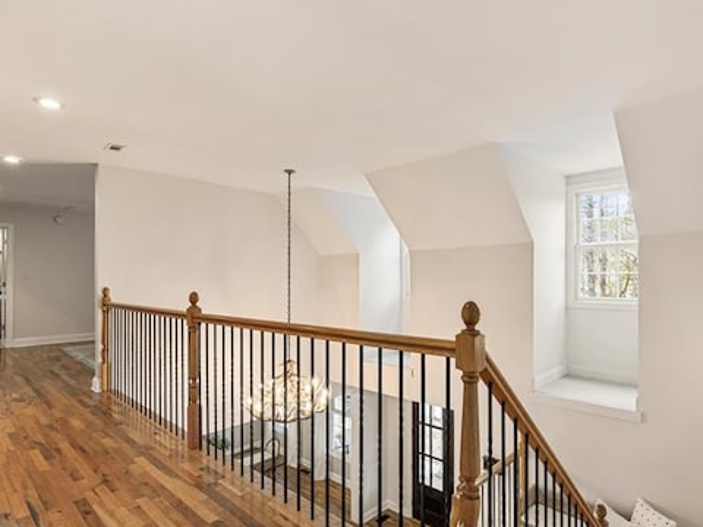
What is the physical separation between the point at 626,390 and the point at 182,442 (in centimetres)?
450

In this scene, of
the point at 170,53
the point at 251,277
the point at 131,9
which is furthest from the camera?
the point at 251,277

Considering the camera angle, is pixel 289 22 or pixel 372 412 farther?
pixel 372 412

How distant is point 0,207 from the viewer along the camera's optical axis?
758 centimetres

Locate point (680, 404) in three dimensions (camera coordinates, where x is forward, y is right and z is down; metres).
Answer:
(3.74, 2.91, 1.25)

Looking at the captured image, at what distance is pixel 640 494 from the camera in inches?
154

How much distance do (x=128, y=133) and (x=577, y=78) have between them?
3612 millimetres

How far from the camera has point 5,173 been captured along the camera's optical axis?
5.53 meters

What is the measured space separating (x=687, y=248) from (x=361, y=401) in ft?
11.6

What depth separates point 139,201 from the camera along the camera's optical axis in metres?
5.32

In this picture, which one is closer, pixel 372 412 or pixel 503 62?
pixel 503 62

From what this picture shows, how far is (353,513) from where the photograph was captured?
22.3 ft

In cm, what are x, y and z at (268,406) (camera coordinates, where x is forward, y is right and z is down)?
(410, -76, 132)

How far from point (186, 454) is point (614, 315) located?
465 cm

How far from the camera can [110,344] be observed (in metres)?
4.74

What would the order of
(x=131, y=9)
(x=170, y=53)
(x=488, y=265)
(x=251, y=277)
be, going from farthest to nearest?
(x=251, y=277), (x=488, y=265), (x=170, y=53), (x=131, y=9)

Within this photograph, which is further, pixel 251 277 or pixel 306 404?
pixel 251 277

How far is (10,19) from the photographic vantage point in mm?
2277

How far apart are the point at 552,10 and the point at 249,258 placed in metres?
5.14

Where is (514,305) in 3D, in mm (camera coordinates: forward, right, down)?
(4868, 1841, 471)

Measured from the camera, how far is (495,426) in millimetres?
5210

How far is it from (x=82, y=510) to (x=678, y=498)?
4554mm

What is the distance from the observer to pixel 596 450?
4.20 m
